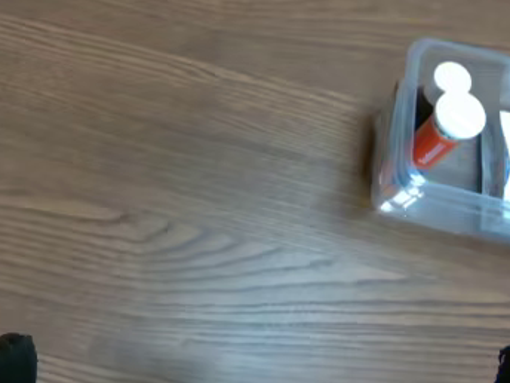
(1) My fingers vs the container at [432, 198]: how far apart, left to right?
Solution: From here, 12.8 centimetres right.
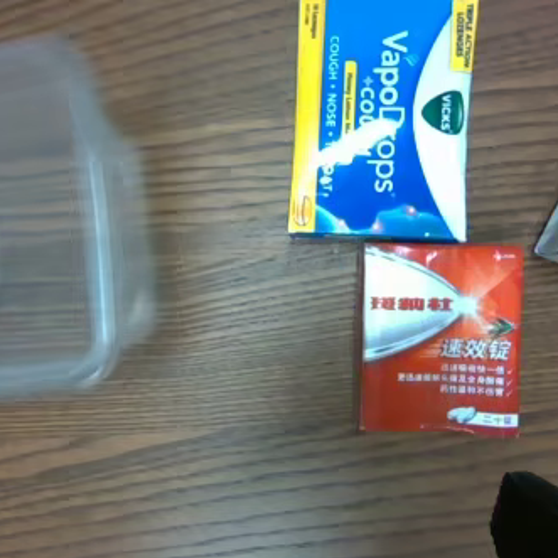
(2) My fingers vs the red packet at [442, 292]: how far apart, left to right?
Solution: From here, 9.7 centimetres right.
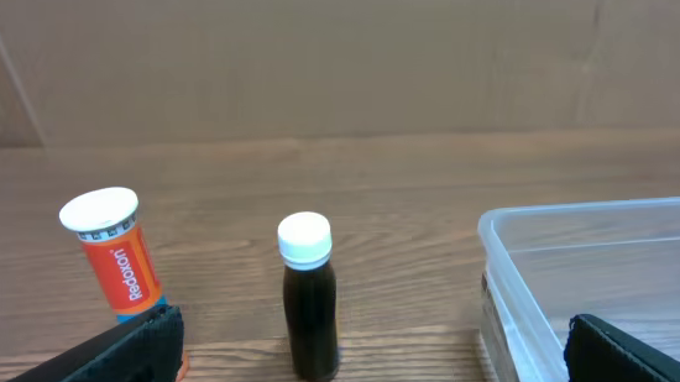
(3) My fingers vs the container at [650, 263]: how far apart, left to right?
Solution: From here, 20.7 centimetres right.
